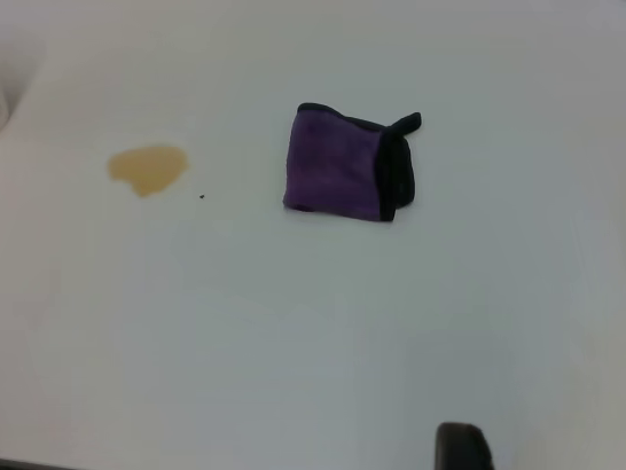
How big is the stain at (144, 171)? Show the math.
Real size ≈ 6.7 cm
Opposite edges: (111, 178), (188, 162)
Size in the image = sqrt((188 - 111)^2 + (178 - 162)^2) = 79 px
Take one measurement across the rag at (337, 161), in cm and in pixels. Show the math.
Real size ≈ 11.0 cm
Opposite edges: (287, 157), (412, 168)
Size in the image = sqrt((412 - 287)^2 + (168 - 157)^2) = 125 px
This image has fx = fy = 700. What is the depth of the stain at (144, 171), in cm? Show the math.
Depth = focal length * real size / size in the image = 700 * 6.7 / 79 = 59.4 cm
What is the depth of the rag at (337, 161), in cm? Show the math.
Depth = focal length * real size / size in the image = 700 * 11.0 / 125 = 61.6 cm
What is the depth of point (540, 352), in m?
0.53
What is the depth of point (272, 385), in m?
0.51
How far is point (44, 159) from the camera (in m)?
0.62
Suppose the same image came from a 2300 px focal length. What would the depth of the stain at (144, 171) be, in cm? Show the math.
Depth = focal length * real size / size in the image = 2300 * 6.7 / 79 = 195.1 cm
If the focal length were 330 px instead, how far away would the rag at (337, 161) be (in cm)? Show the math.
Depth = focal length * real size / size in the image = 330 * 11.0 / 125 = 29.0 cm
